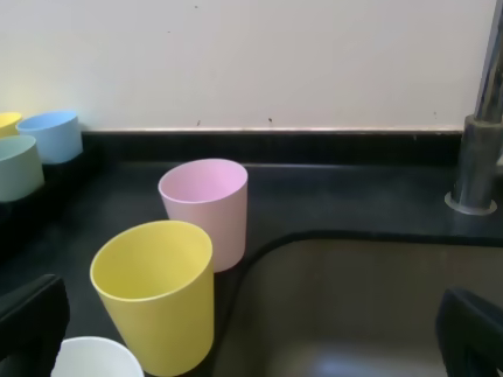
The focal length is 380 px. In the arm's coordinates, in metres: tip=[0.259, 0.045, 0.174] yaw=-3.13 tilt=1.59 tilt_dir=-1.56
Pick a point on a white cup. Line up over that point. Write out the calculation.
White cup: at (98, 358)
Where the gripper would land: below the picture
Offset right in the picture ≈ -0.087 m
Offset up in the picture ≈ 0.049 m
Picture right, in the arm's axes = (cos(yaw), sin(yaw)) = (cos(-3.13), sin(-3.13)) = (-1.000, -0.012)
Picture up, in the arm's axes = (-sin(yaw), cos(yaw)) = (0.012, -1.000)
Move = offset right × picture right + offset up × picture up = -0.087 × (-1.000, -0.012) + 0.049 × (0.012, -1.000) = (0.088, -0.048) m
Target = tip + move = (0.259, 0.045) + (0.088, -0.048) = (0.347, -0.003) m
Length of the move = √(0.088² + (-0.048)²) = 0.100 m
Lined up to begin with (within 0.02 m)? 0.100 ≥ 0.02, so no
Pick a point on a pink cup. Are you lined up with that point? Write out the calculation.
Pink cup: at (204, 209)
Where the gripper would land: below the picture
Offset right in the picture ≈ -0.051 m
Offset up in the picture ≈ 0.173 m
Picture right, in the arm's axes = (cos(yaw), sin(yaw)) = (cos(-3.13), sin(-3.13)) = (-1.000, -0.012)
Picture up, in the arm's axes = (-sin(yaw), cos(yaw)) = (0.012, -1.000)
Move = offset right × picture right + offset up × picture up = -0.051 × (-1.000, -0.012) + 0.173 × (0.012, -1.000) = (0.053, -0.172) m
Target = tip + move = (0.259, 0.045) + (0.053, -0.172) = (0.312, -0.127) m
Length of the move = √(0.053² + (-0.172)²) = 0.180 m
Lined up (within 0.02 m)? 0.180 ≥ 0.02, so no
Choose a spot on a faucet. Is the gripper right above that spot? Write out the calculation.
Faucet: at (491, 85)
Where the gripper would land: below the picture
Offset right in the picture ≈ 0.206 m
Offset up in the picture ≈ 0.269 m
Picture right, in the arm's axes = (cos(yaw), sin(yaw)) = (cos(-3.13), sin(-3.13)) = (-1.000, -0.012)
Picture up, in the arm's axes = (-sin(yaw), cos(yaw)) = (0.012, -1.000)
Move = offset right × picture right + offset up × picture up = 0.206 × (-1.000, -0.012) + 0.269 × (0.012, -1.000) = (-0.203, -0.271) m
Target = tip + move = (0.259, 0.045) + (-0.203, -0.271) = (0.056, -0.226) m
Length of the move = √((-0.203)² + (-0.271)²) = 0.339 m
Lined up (within 0.02 m)? 0.339 ≥ 0.02, so no
